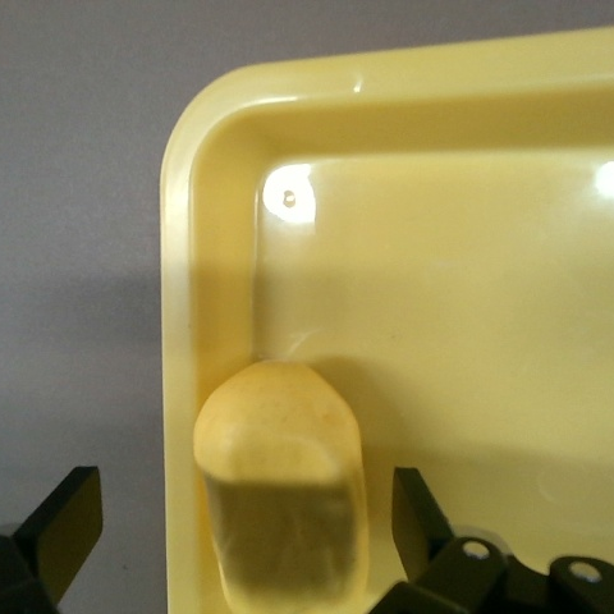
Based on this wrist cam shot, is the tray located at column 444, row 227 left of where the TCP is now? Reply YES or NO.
NO

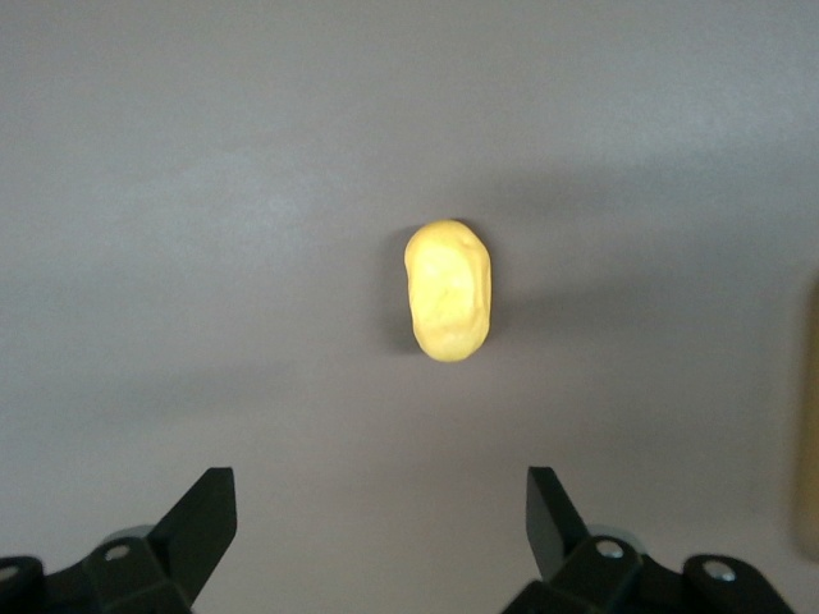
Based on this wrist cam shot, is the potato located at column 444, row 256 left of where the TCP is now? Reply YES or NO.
NO

